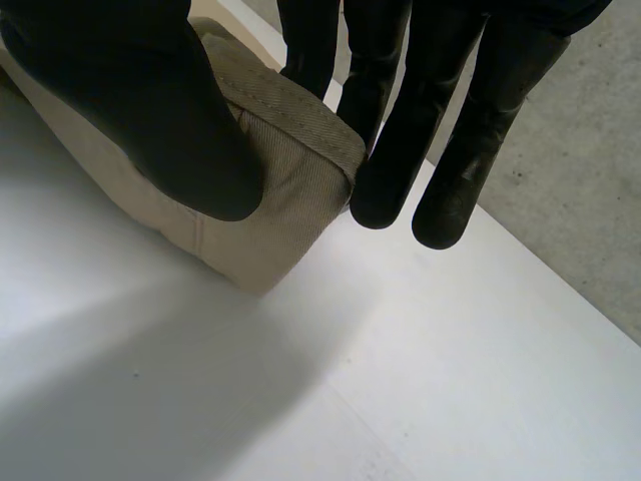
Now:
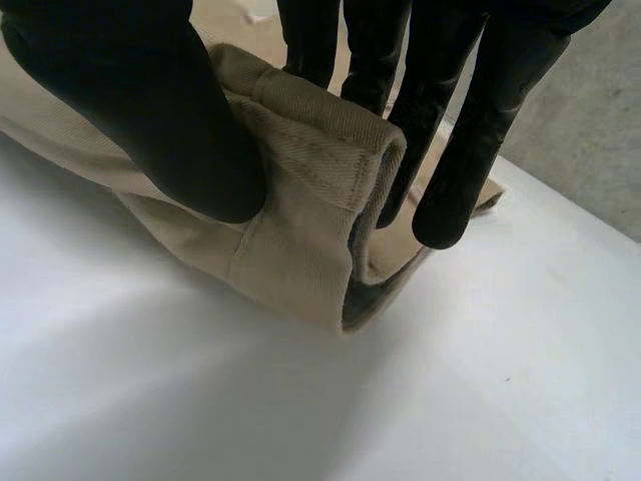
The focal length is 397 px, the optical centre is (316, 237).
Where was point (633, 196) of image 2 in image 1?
[502, 185]
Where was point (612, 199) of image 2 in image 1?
[486, 186]
